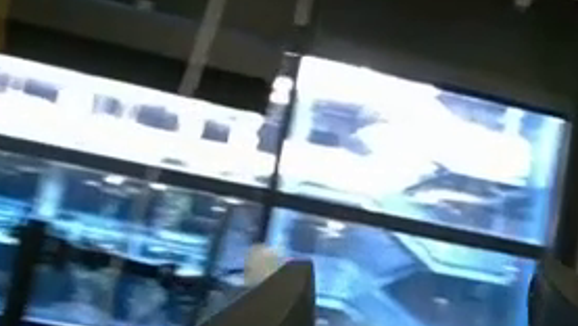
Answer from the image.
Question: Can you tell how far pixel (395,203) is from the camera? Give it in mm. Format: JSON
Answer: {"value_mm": 3598}

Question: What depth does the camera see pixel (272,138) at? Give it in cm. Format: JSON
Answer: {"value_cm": 356.7}

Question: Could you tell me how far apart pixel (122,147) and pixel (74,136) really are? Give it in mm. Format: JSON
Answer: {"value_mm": 236}

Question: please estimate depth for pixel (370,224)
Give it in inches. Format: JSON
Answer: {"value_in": 141.4}

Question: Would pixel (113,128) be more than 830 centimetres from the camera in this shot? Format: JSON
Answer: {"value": false}

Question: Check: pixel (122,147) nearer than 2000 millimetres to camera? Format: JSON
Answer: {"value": false}

